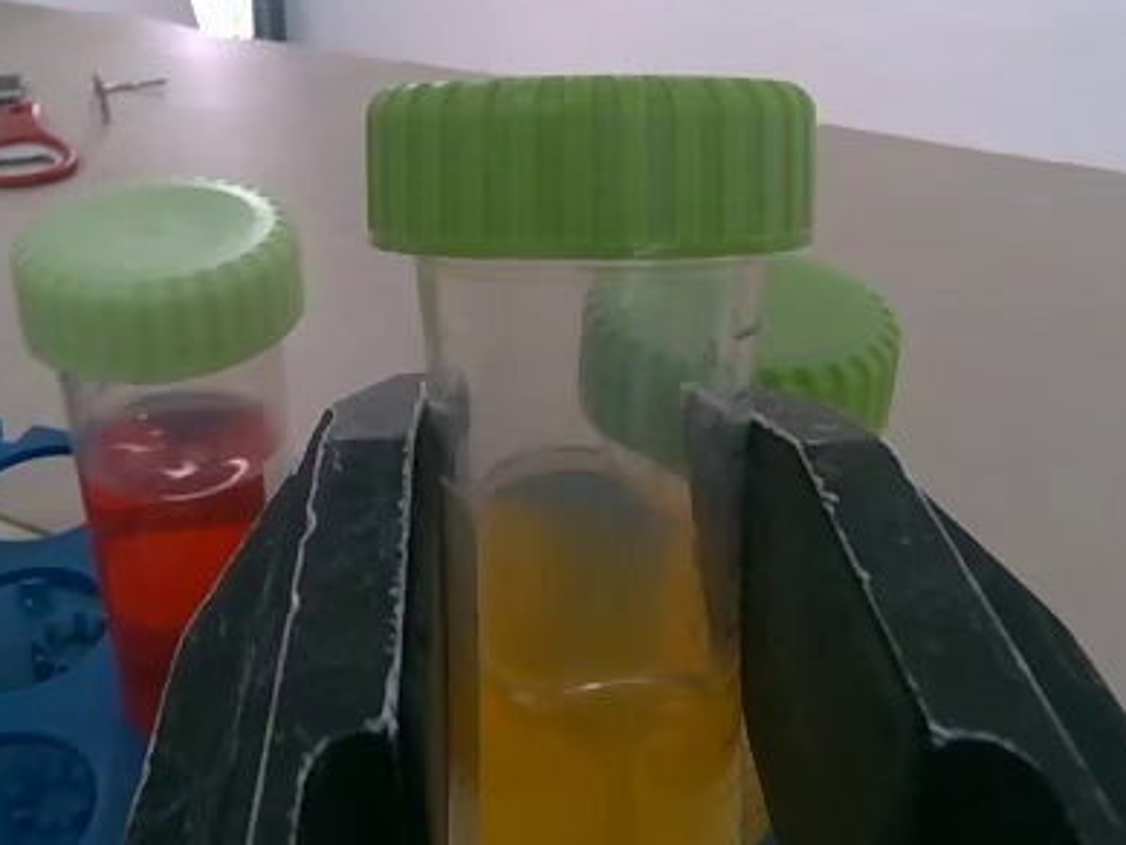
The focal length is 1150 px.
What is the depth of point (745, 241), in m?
0.08
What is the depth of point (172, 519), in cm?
14.3
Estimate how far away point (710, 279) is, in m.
0.08
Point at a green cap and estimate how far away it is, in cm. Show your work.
Position in the image: (157, 282)
Opposite edges: (19, 302), (300, 262)
Size in pixels = √((300 - 19)² + (302 - 262)²) = 284 px
True size ≈ 3.3 cm
Depth = focal length × true size / size in pixels = 1150 × 3.3 / 284 = 13.4 cm
